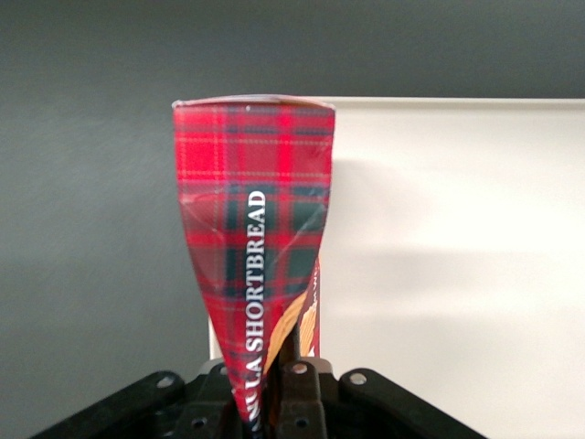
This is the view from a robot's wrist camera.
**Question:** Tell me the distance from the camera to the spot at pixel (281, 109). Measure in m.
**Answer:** 0.093 metres

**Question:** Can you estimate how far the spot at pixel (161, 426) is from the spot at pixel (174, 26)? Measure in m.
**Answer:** 0.277 metres

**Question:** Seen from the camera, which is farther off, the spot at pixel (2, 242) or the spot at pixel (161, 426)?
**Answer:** The spot at pixel (2, 242)

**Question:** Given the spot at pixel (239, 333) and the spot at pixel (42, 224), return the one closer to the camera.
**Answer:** The spot at pixel (239, 333)

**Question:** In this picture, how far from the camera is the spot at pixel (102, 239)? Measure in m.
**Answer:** 0.288 metres

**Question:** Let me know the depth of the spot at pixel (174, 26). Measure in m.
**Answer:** 0.273 metres

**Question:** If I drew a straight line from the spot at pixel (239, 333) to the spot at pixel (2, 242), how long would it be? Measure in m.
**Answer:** 0.285 metres

